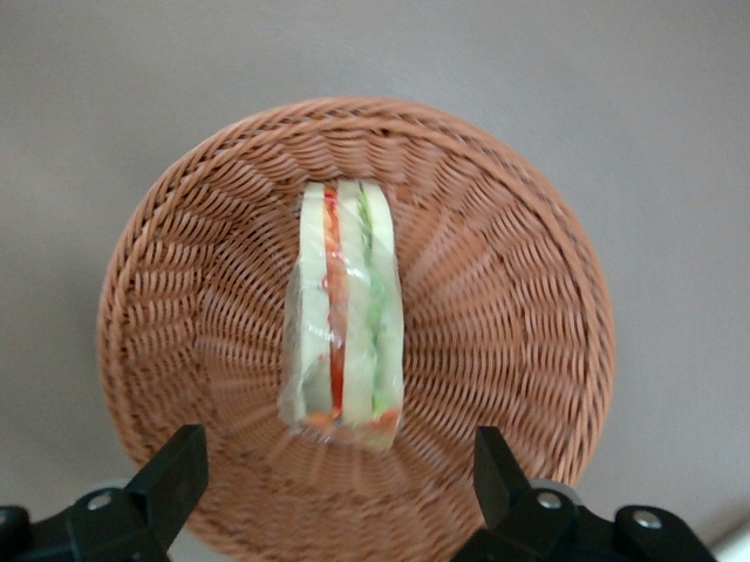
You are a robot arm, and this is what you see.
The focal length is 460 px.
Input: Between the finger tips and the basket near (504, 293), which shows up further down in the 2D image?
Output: The finger tips.
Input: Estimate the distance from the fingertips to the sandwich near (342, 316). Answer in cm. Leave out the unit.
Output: 5.7
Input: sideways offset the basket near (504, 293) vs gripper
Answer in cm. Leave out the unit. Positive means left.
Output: -9.2
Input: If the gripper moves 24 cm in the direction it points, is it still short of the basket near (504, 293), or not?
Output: No.
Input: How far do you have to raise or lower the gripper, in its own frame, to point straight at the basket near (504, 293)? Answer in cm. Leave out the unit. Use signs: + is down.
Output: -2.8
